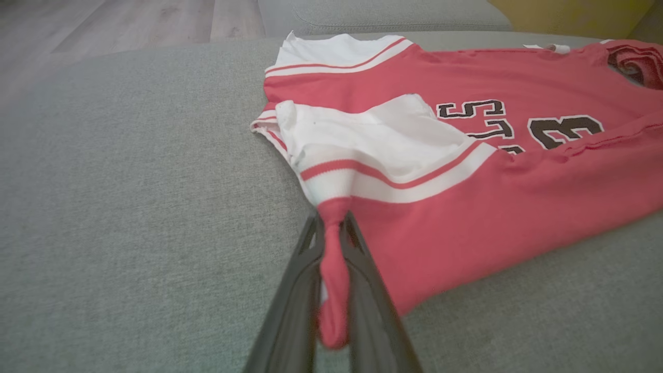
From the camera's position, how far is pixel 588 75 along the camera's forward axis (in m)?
0.27

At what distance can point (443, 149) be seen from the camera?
16.9 cm

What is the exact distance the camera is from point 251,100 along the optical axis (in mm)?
219

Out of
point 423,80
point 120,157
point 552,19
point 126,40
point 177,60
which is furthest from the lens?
point 126,40

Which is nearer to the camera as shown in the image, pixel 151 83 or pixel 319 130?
pixel 319 130

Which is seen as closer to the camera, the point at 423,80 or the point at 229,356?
the point at 229,356

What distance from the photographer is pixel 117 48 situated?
109.2 centimetres

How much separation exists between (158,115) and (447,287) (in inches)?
9.59

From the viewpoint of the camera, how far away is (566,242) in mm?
148

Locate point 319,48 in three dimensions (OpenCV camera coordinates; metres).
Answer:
(-0.012, -0.162, 0.273)

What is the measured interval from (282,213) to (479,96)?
209mm

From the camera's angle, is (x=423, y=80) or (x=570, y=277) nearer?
(x=570, y=277)

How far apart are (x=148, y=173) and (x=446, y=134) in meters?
0.20

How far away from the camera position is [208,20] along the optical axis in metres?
1.36

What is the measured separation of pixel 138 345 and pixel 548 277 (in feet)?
0.70

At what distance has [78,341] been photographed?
0.11 meters

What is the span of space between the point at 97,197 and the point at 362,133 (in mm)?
176

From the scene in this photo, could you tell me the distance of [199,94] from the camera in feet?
0.74

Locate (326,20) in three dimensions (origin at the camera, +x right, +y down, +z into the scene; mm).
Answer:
(-9, -346, 488)

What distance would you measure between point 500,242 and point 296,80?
19.8cm

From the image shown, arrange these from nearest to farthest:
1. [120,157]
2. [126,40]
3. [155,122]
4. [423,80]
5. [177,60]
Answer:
1. [120,157]
2. [155,122]
3. [423,80]
4. [177,60]
5. [126,40]

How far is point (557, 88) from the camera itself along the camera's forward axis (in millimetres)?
245

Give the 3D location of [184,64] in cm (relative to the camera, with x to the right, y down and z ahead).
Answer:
(-16.0, -14.5, 27.0)
